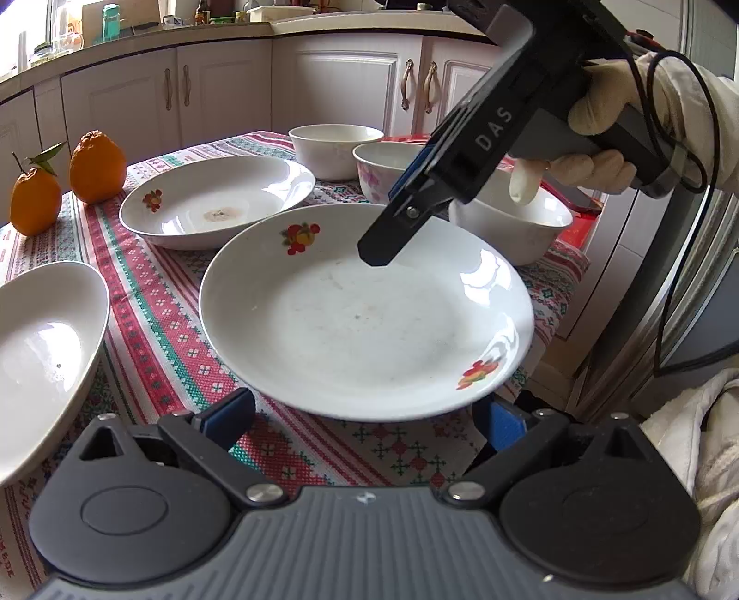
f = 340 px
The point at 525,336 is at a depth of 14.7 cm.
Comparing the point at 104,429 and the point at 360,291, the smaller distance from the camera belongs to the point at 104,429.
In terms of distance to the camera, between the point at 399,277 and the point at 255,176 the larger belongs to the point at 255,176.
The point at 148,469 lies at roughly 5.8 cm from the camera.
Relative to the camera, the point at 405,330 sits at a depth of 19.4 cm.
